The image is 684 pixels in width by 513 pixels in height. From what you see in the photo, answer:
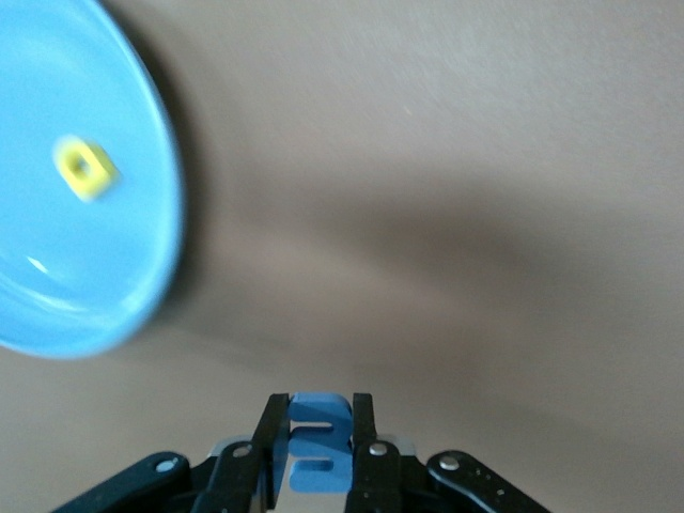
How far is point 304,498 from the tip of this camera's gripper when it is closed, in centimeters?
11.4

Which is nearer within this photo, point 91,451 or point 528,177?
point 528,177

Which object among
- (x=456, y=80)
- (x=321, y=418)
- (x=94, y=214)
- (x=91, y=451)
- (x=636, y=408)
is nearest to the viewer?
(x=321, y=418)

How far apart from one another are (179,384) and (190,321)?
44 millimetres

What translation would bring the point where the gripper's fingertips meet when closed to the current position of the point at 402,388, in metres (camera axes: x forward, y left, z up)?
(0.045, -0.039, -0.002)

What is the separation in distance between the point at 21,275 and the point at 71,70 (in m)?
0.121

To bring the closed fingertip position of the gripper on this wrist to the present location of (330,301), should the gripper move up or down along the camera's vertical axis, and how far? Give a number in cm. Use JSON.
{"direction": "up", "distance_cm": 4.2}

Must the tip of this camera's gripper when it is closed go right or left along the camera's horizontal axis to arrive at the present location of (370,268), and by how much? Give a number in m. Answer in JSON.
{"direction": "right", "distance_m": 0.022}

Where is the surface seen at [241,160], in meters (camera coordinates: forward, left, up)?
(0.195, 0.049, 0.047)

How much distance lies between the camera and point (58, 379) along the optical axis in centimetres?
26.6

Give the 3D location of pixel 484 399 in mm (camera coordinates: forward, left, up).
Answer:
(201, -68, -67)

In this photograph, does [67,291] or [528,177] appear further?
[67,291]

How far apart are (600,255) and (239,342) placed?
0.582ft

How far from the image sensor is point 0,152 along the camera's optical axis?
0.218 m

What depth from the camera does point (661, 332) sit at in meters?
0.173

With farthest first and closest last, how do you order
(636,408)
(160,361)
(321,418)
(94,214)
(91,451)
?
(91,451) > (160,361) > (94,214) > (636,408) > (321,418)

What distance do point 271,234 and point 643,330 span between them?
0.170 metres

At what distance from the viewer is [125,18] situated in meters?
0.188

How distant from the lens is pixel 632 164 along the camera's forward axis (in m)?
0.158

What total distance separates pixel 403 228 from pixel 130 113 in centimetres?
13.8

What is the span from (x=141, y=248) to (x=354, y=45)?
5.55 inches

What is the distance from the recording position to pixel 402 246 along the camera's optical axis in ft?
0.619

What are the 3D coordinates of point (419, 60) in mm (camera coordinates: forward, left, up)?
(165, -30, 81)

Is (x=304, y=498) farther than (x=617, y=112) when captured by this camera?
Yes

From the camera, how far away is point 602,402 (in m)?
0.188

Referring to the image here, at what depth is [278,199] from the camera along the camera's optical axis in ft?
0.642

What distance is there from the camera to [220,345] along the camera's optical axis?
0.228 m
